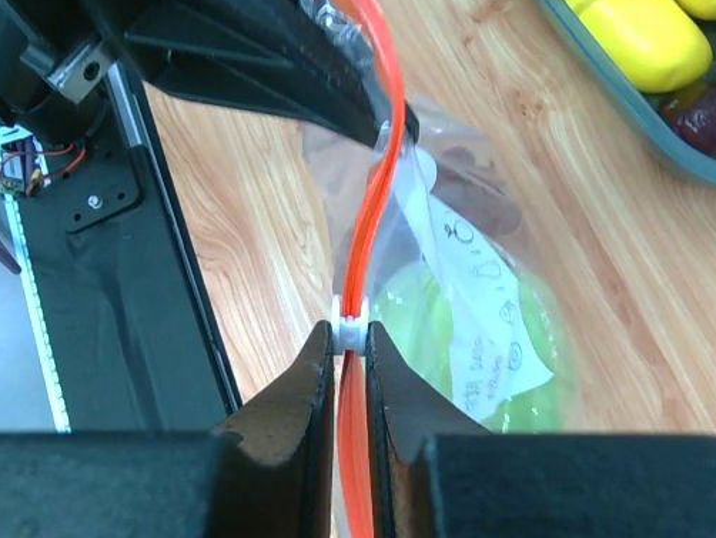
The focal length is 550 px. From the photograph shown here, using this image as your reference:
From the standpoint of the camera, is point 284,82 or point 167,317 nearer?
point 284,82

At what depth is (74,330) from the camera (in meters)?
0.423

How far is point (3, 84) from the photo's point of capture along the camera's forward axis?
0.343 m

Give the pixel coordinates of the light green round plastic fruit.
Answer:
(405,328)

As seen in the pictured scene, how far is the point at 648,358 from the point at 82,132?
0.452 meters

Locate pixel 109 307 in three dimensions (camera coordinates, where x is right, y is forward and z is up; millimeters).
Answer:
(-191, 423, -30)

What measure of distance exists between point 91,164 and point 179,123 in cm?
7.8

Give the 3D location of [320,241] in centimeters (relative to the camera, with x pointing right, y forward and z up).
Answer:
(-2.8, 40.9, 2.0)

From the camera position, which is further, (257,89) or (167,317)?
(167,317)

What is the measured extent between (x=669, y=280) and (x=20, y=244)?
1.609 ft

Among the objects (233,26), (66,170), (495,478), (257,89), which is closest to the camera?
(495,478)

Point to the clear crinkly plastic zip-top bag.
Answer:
(455,164)

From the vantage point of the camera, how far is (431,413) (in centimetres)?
8.6

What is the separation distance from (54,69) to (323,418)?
0.129m

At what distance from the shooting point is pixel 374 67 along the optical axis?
0.135 metres

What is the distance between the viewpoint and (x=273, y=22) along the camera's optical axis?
0.123 meters

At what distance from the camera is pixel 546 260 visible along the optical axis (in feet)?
1.236

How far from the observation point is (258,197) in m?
0.426

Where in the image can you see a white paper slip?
(479,300)

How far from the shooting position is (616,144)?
1.265ft
